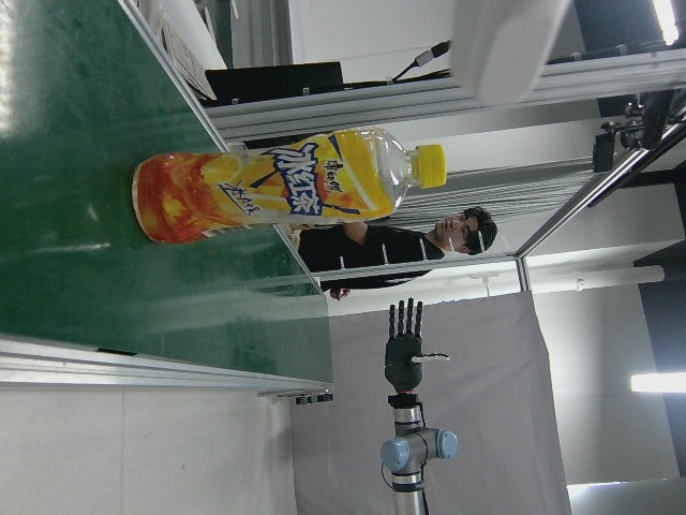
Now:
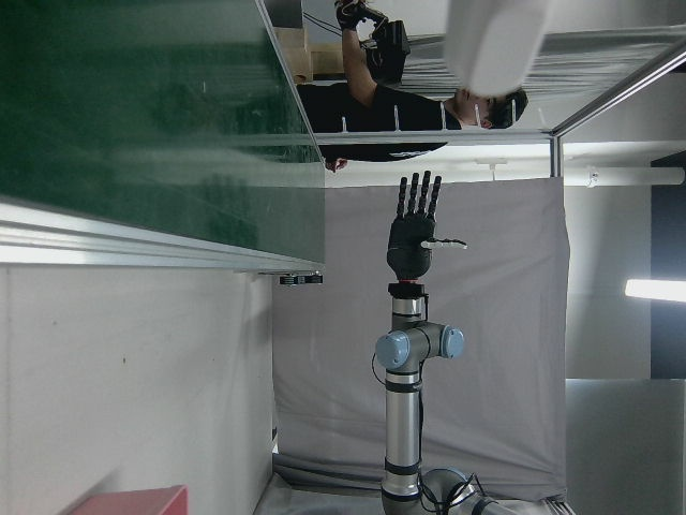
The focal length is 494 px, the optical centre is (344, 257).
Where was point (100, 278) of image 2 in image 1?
[168, 404]
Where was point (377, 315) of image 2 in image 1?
[385, 427]
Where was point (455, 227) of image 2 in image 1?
[445, 341]
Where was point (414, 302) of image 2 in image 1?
[411, 410]
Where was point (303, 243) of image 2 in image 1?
[312, 366]
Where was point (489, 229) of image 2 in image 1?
[475, 340]
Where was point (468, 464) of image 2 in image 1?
out of view
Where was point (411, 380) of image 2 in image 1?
[413, 480]
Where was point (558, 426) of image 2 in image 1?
out of view
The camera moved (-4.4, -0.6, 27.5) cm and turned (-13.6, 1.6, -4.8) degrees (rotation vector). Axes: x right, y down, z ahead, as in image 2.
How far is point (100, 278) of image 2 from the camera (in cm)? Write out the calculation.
Match in image 1: (168, 404)
Lens distortion: small
Corrected for the turn = (168, 404) rotated by (13.6, -1.6, 4.8) degrees = (153, 268)
Parallax in x = 153 − 100 = 53 px
Pixels from centre = 153 − 344 = -191 px
Depth = (focal length × move right − pixels from centre × move ahead) ÷ parallax = (494 × (-4.4) − (-191) × 27.5) ÷ 53 = (-2173.6 − (-5252.5)) ÷ 53 = 3078.9 ÷ 53 = 58.1 cm
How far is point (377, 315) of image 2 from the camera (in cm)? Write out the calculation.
Match in image 1: (385, 427)
Lens distortion: small
Corrected for the turn = (385, 427) rotated by (13.6, -1.6, 4.8) degrees = (361, 306)
Parallax in x = 361 − 377 = -16 px
Pixels from centre = 361 − 344 = 17 px
Depth = (focal length × move right − pixels from centre × move ahead) ÷ parallax = (494 × (-4.4) − 17 × 27.5) ÷ (-16) = (-2173.6 − 467.5) ÷ (-16) = -2641.1 ÷ (-16) = 165.1 cm
